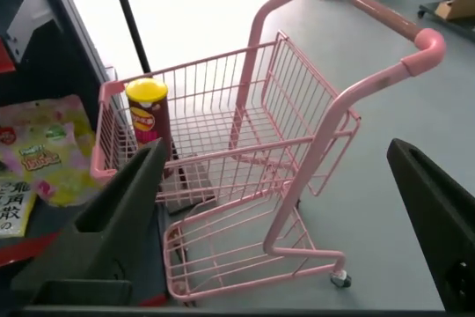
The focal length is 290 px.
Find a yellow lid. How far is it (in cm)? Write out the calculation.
Position in the image: (145, 89)
Edge pixels: (125, 89), (167, 89)
Size in the image = 167 - 125 = 42 px
Physical size: about 7.0 cm
Distance = focal length * physical size / size in the image = 290 * 7.0 / 42 = 48.3 cm
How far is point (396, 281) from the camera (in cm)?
110.0
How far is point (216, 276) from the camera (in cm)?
102.9
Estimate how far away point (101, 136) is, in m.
0.572
